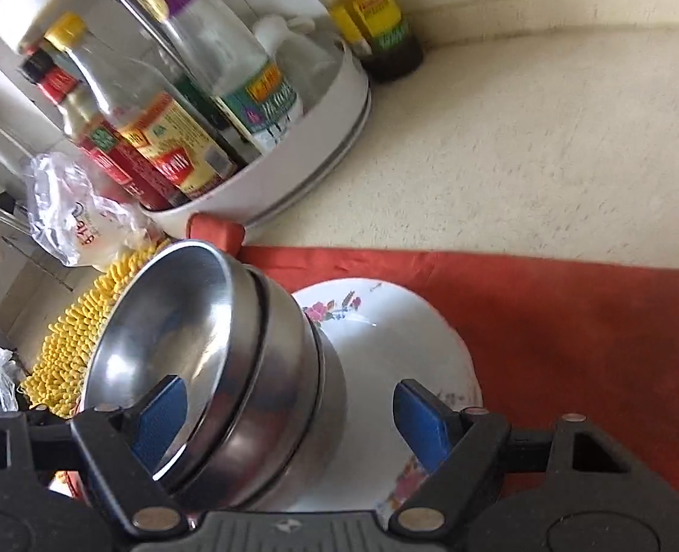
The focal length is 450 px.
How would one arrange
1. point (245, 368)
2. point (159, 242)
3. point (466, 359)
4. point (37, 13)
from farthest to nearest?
point (159, 242)
point (37, 13)
point (466, 359)
point (245, 368)

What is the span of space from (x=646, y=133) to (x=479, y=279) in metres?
0.169

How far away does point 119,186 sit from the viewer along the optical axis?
0.419 meters

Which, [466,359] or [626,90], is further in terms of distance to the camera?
[626,90]

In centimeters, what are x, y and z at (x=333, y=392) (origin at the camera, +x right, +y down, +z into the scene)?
(-0.2, 4.3, 16.5)

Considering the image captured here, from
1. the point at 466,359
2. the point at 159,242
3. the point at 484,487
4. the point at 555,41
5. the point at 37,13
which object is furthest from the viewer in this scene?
the point at 159,242

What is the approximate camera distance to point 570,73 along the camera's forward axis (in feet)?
1.071

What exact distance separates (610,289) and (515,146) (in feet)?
0.483

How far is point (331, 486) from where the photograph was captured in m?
0.197

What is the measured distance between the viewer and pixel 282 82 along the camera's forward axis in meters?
0.356

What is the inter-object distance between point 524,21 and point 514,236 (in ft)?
0.902

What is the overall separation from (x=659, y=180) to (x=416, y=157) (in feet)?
0.648

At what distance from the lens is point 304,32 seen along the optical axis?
506 millimetres

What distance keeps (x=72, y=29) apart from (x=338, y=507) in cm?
38.1

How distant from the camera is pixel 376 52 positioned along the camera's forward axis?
43.0cm

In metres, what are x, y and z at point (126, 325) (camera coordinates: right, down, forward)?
(-0.096, 0.022, 0.188)

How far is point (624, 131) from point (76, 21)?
1.392 ft

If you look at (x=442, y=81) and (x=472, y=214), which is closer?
(x=472, y=214)

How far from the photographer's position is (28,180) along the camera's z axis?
1.396ft

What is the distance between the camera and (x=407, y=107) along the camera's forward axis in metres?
0.415

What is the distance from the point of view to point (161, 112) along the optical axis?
1.100 feet

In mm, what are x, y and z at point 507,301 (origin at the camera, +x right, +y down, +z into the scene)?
(94, 14, 239)
